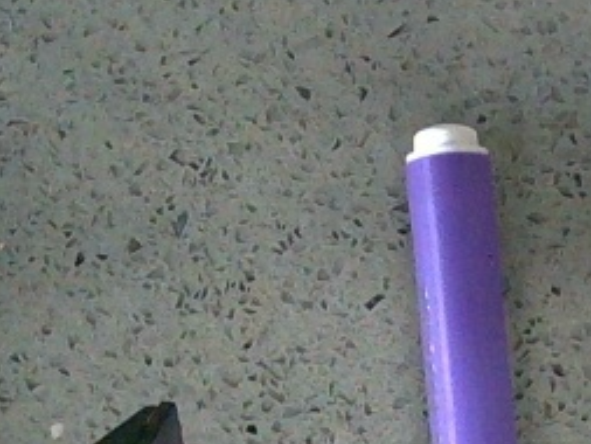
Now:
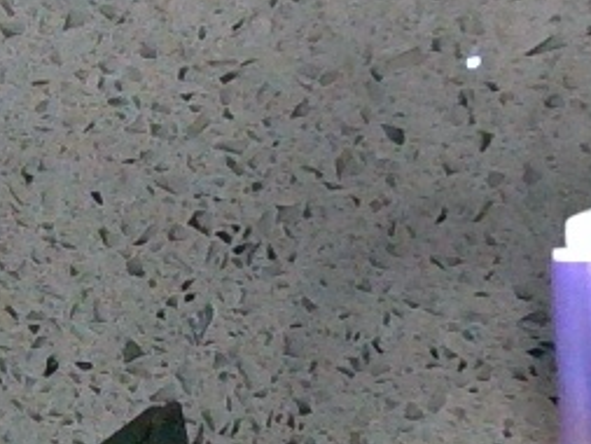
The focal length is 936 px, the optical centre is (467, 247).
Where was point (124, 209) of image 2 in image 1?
[126, 151]
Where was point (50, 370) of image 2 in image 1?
[78, 261]
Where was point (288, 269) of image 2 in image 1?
[236, 185]
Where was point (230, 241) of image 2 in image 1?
[197, 169]
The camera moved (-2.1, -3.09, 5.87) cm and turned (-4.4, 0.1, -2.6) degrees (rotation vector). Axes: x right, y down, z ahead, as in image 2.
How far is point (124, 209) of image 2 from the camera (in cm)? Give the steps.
Same point in image 1: (126, 151)
Lens distortion: small
Corrected for the turn = (126, 151) rotated by (4.4, -0.1, 2.6) degrees = (127, 62)
Parallax in y = 62 - 209 = -147 px
Pixels from centre = 62 - 247 = -185 px
Depth = (focal length * move down - pixels from centre * move ahead) / parallax = (936 * (-3.09) - (-185) * 5.87) / (-147) = (-2892.24 - (-1085.95)) / (-147) = -1806.29 / (-147) = 12.3 cm
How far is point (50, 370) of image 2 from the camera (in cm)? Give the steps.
Same point in image 1: (78, 261)
Lens distortion: small
Corrected for the turn = (78, 261) rotated by (4.4, -0.1, 2.6) degrees = (76, 171)
Parallax in y = 171 - 370 = -199 px
Pixels from centre = 171 - 247 = -76 px
Depth = (focal length * move down - pixels from centre * move ahead) / parallax = (936 * (-3.09) - (-76) * 5.87) / (-199) = (-2892.24 - (-446.12)) / (-199) = -2446.12 / (-199) = 12.3 cm
